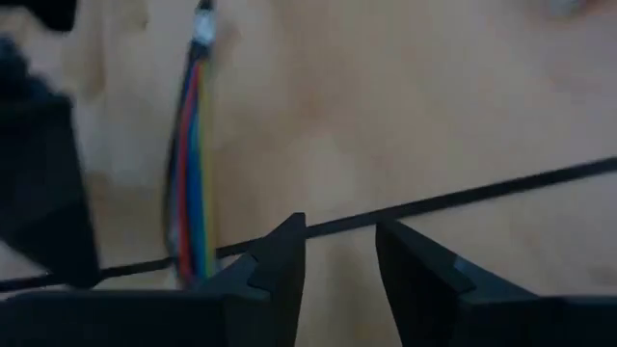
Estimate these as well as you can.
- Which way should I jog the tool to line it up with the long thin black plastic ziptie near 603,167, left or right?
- right
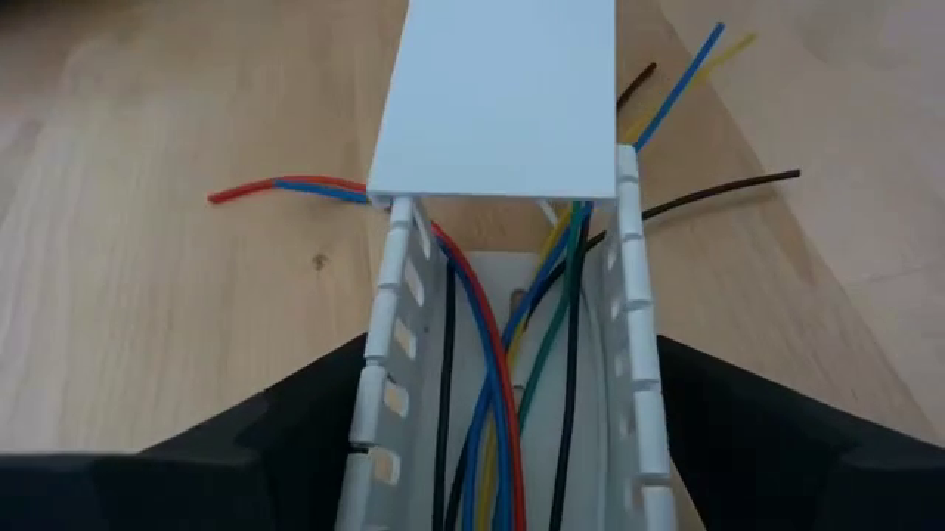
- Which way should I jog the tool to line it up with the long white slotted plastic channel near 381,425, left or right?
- left
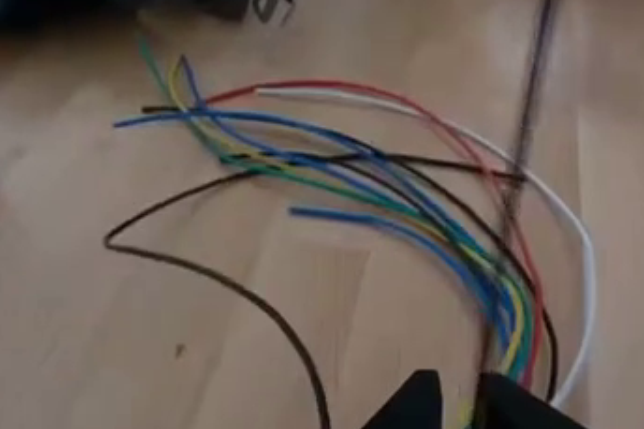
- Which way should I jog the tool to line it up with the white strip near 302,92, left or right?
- left
